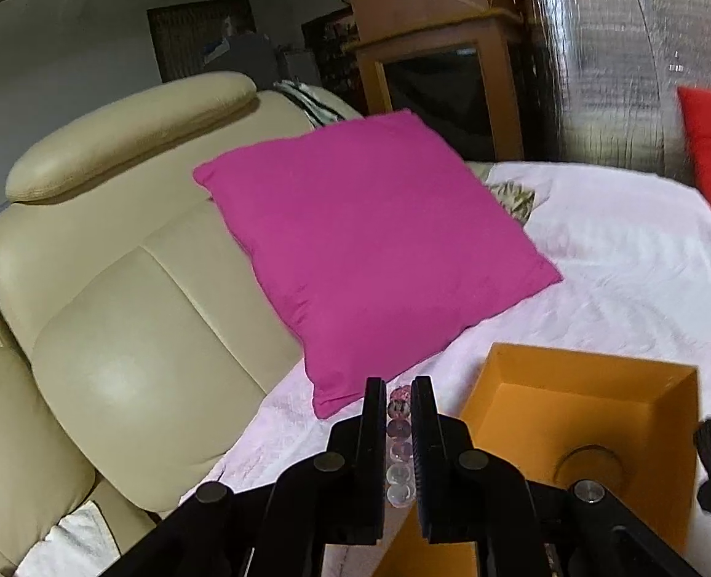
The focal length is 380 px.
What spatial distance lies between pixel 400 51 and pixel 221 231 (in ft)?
2.31

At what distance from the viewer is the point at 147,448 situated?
0.37 metres

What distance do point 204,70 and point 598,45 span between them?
441.5cm

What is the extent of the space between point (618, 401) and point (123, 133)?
731 mm

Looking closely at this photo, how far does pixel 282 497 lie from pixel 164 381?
38.9 centimetres

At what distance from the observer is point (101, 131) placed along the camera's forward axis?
1.474 feet

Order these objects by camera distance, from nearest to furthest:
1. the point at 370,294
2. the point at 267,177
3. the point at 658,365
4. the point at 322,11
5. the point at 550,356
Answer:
the point at 658,365 < the point at 550,356 < the point at 370,294 < the point at 267,177 < the point at 322,11

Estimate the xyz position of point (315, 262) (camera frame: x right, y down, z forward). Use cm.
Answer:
(-4.4, -2.9, 41.3)

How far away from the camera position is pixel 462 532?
64 millimetres

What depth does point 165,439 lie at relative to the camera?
0.38m

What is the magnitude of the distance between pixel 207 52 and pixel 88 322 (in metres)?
4.59

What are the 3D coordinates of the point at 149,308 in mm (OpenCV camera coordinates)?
(-251, 23, 411)

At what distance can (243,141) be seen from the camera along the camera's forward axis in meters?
0.65

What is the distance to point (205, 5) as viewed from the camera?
11.402ft

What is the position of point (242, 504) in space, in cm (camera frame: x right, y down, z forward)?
(-2.6, 4.7, 7.2)

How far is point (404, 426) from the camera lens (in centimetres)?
11.5

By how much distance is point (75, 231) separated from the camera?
1.442 feet

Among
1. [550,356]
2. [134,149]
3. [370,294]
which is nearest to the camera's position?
[550,356]

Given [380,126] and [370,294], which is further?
[380,126]

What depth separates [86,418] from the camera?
351 mm

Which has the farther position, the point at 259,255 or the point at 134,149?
the point at 134,149

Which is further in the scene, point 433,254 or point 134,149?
point 134,149

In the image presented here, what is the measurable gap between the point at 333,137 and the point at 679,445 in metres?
0.53
